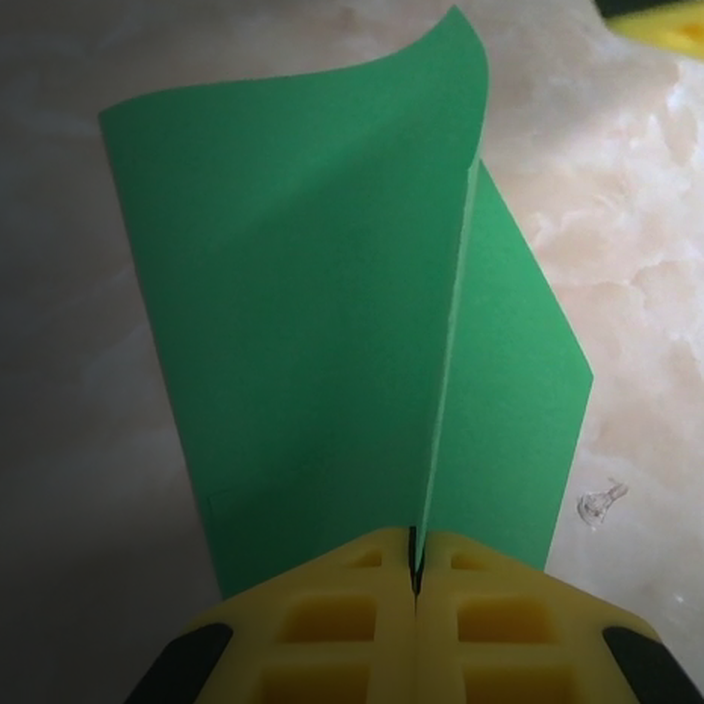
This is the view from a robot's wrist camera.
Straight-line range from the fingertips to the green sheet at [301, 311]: 6.2 cm.
